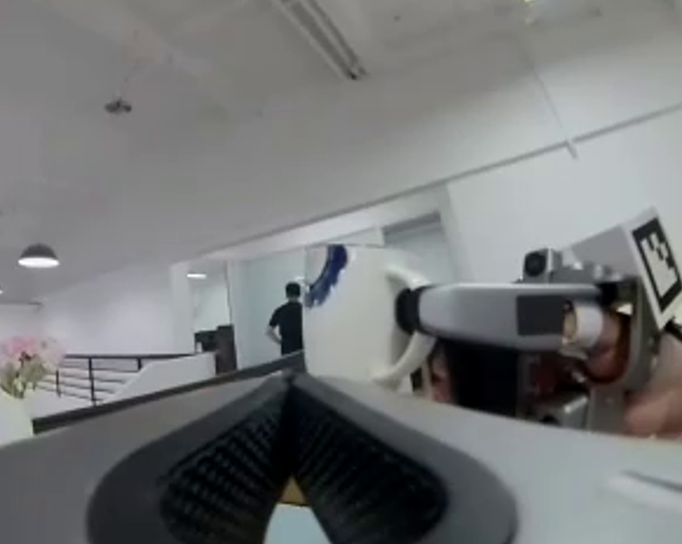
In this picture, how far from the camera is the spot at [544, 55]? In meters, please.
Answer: 2.49 m
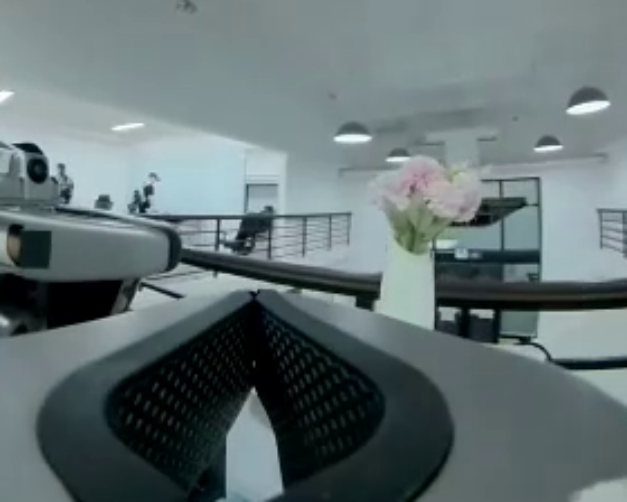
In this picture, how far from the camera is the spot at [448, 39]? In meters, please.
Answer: 3.77 m
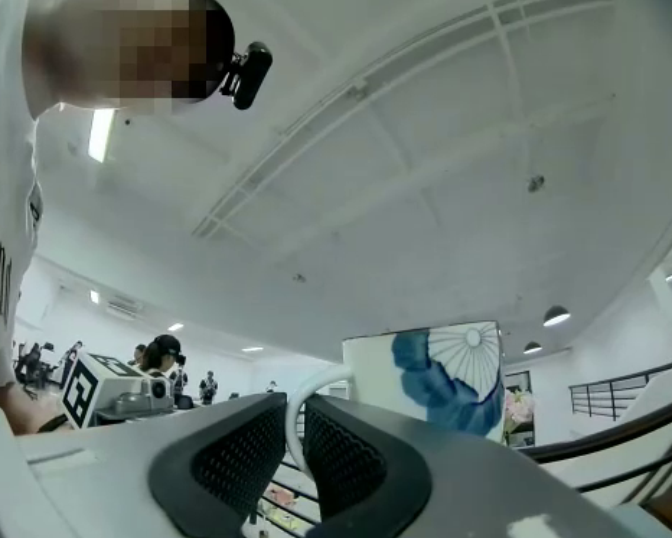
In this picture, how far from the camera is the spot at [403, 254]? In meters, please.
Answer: 3.70 m
